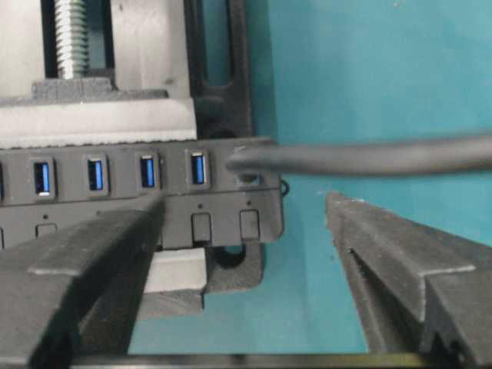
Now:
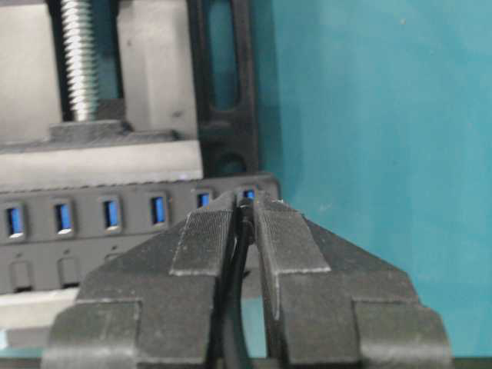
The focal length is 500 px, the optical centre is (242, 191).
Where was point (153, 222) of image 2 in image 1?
[142, 185]
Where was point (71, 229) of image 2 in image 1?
[52, 191]
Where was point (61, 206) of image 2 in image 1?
[41, 165]
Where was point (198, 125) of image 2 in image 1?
[191, 93]
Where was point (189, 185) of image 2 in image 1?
[183, 146]
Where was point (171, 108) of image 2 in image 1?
[162, 75]
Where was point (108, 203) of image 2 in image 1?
[94, 163]
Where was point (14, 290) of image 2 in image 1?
out of view
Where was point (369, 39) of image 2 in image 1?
[364, 20]
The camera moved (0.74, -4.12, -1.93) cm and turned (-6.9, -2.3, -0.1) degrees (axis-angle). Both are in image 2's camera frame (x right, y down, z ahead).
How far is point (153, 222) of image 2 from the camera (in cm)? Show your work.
Match in image 1: (142, 185)
Lens distortion: small
Corrected for the turn = (142, 185) rotated by (6.9, 2.3, 0.1) degrees = (162, 124)
Shift in y = 124 - 222 = -98 px
Pixels from centre = 124 - 191 = -67 px
Depth = (focal length × move down - pixels from centre × move ahead) / shift = (500 × (-4.12) - (-67) × (-1.93)) / (-98) = (-2060 - 129.31) / (-98) = -2189.31 / (-98) = 22.3 cm
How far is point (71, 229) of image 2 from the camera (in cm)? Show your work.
Match in image 1: (52, 191)
Lens distortion: small
Corrected for the turn = (52, 191) rotated by (6.9, 2.3, 0.1) degrees = (73, 131)
Shift in y = 131 - 229 = -98 px
Pixels from centre = 131 - 191 = -60 px
Depth = (focal length × move down - pixels from centre × move ahead) / shift = (500 × (-4.12) - (-60) × (-1.93)) / (-98) = (-2060 - 115.8) / (-98) = -2175.8 / (-98) = 22.2 cm
